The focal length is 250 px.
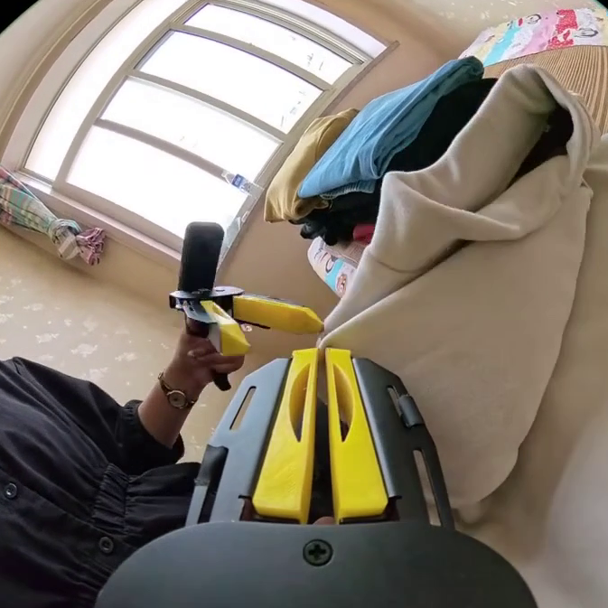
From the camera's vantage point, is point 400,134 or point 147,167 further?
point 147,167

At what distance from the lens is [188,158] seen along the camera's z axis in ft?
4.609

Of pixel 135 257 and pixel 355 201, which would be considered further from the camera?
pixel 135 257

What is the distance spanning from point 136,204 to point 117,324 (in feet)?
2.730

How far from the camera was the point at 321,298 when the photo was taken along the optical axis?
1.664 metres

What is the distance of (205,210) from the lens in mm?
1525

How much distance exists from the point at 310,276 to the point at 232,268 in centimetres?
48.5

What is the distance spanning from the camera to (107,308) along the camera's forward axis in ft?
3.801

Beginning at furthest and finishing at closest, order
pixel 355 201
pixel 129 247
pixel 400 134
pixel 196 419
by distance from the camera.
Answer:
pixel 129 247, pixel 196 419, pixel 355 201, pixel 400 134

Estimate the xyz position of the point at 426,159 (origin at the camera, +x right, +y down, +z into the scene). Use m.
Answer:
(0.170, -0.217, 0.317)

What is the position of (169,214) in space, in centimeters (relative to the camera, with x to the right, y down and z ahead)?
(-86.0, -60.6, 149.5)

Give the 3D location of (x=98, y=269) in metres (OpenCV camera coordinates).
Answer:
(-1.274, -0.278, 1.308)

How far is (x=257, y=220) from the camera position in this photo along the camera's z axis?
1.496 metres

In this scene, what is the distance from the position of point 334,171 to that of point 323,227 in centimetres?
26.9

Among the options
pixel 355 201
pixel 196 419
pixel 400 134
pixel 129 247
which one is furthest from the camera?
pixel 129 247

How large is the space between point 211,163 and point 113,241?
75.5cm

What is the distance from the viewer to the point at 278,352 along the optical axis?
1.723m

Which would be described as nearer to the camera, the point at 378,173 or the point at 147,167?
the point at 378,173

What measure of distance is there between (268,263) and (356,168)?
50.66 inches

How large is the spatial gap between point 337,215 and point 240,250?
1095 mm

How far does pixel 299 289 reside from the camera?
1641mm

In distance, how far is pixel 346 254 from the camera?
2.051ft

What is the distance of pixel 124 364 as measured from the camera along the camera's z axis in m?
0.933
